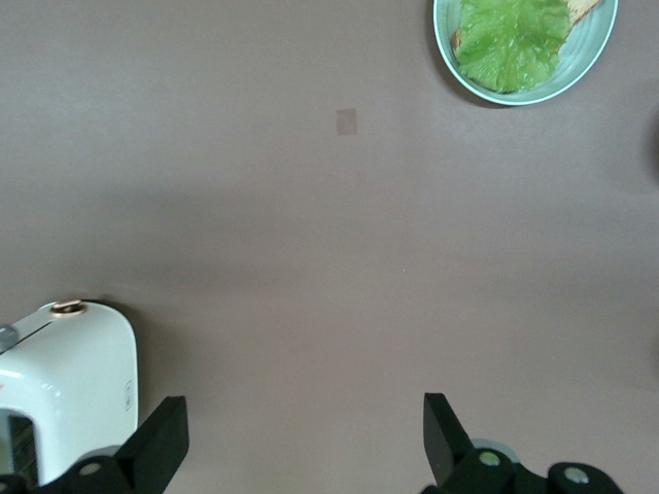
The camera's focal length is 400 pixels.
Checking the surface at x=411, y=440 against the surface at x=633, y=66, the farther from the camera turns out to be the surface at x=411, y=440.
